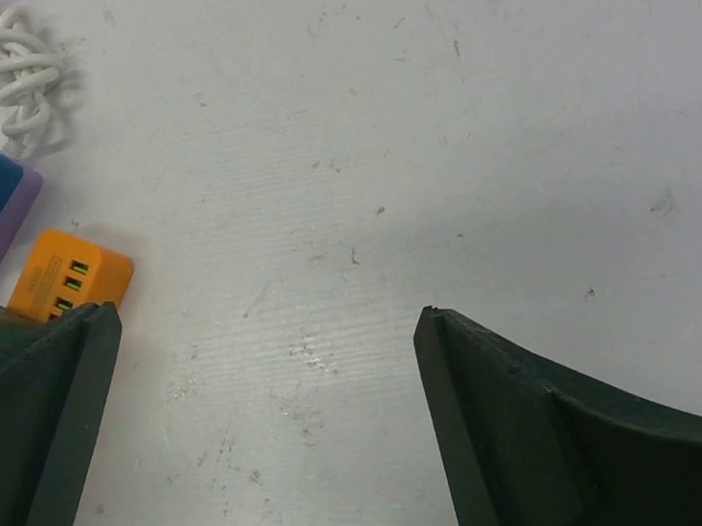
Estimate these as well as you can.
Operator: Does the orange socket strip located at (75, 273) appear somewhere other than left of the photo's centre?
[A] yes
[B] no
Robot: B
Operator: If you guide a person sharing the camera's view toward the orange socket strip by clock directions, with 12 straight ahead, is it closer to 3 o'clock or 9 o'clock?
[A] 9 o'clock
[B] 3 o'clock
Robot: A
